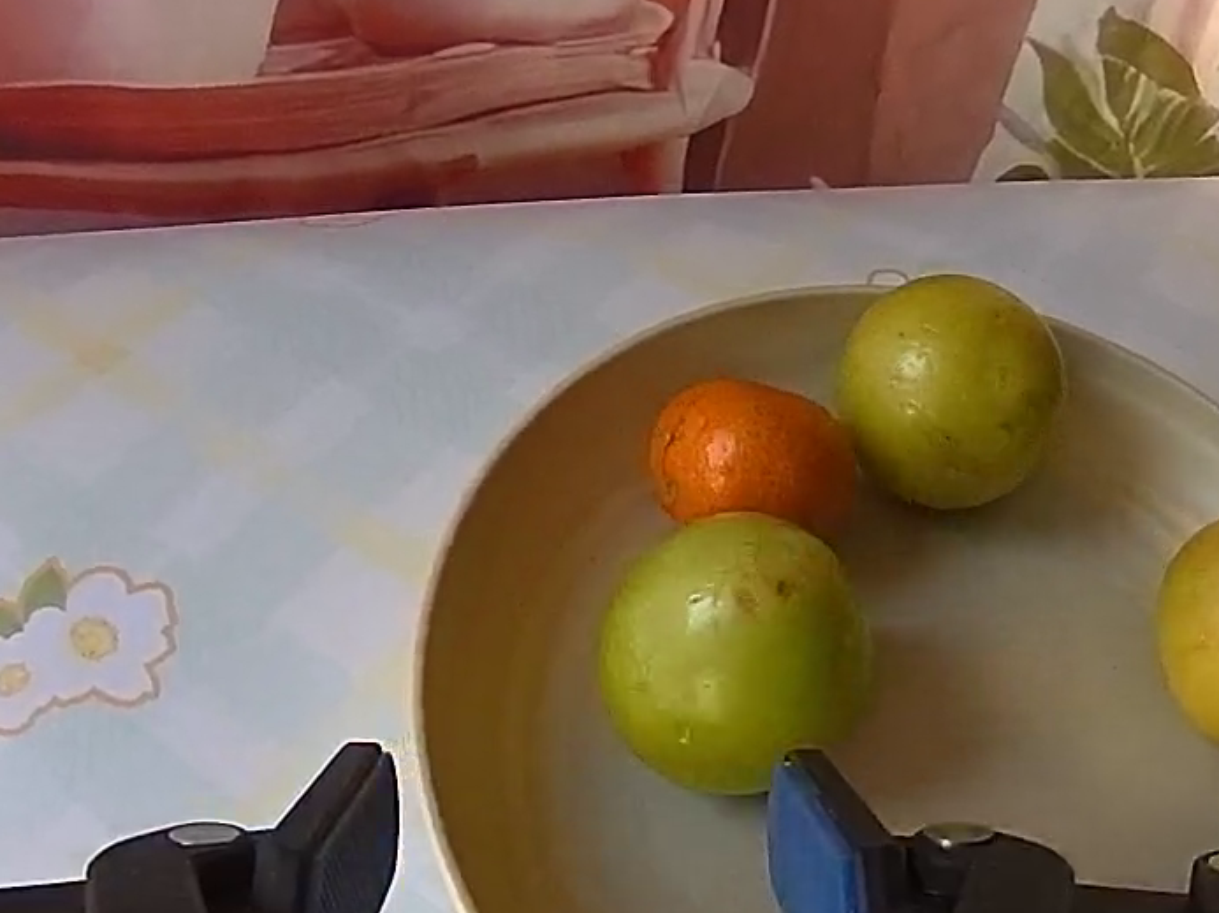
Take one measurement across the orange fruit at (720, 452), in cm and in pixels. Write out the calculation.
True span ≈ 4.1 cm
Endpoints: (645, 446), (855, 464)
Apparent span = √((855 − 645)² + (464 − 446)²) = 211 px
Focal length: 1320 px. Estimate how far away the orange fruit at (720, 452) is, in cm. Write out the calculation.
Distance from the camera = focal length × true span ÷ apparent span = 1320 × 4.1 ÷ 211 = 25.6 cm
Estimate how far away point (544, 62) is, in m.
0.415
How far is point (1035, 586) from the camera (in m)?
0.256
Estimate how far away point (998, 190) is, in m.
0.367
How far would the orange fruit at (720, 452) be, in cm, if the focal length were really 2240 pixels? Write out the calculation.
Distance from the camera = focal length × true span ÷ apparent span = 2240 × 4.1 ÷ 211 = 43.5 cm
